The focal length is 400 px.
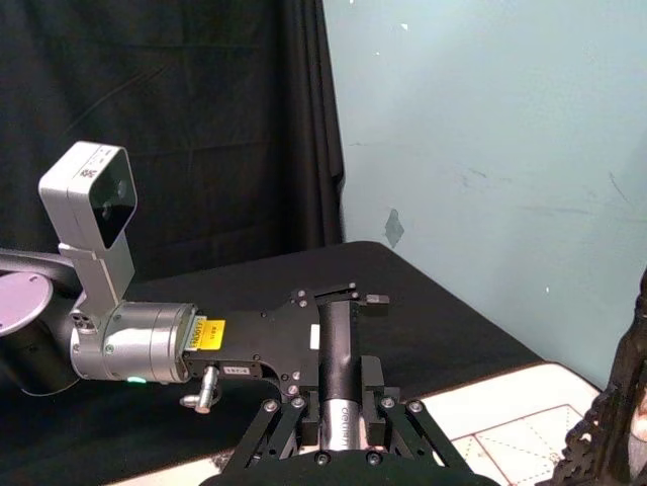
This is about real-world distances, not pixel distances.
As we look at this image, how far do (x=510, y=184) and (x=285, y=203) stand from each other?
61.3 centimetres

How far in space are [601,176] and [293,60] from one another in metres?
0.662

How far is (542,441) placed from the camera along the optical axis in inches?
13.05

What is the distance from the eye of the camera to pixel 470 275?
1.776ft

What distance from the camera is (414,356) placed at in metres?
0.449

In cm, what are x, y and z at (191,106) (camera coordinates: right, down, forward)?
(-26.9, -28.3, 82.3)

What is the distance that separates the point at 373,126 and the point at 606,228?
1.506 ft

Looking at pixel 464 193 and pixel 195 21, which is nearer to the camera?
pixel 464 193

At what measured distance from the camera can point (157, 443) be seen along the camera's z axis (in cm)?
36.4

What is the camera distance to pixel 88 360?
267mm

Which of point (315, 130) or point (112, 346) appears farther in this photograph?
point (315, 130)

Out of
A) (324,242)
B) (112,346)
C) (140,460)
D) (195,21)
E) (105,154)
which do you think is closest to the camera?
(105,154)

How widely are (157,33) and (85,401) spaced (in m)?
0.666

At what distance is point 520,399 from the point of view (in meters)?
0.376

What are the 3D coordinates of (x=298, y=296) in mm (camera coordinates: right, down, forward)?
(-17, 41, 306)

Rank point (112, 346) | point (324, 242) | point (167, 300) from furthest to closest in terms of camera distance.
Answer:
point (324, 242) > point (167, 300) > point (112, 346)

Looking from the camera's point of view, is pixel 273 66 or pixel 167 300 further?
pixel 273 66

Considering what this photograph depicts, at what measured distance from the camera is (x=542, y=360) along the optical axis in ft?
1.384

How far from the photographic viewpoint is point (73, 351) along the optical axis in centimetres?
26.5

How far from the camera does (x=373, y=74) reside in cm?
68.8

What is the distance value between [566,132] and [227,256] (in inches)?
29.55

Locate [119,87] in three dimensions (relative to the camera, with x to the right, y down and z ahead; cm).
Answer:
(-38.5, -29.8, 75.7)

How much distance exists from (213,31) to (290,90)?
0.190 m
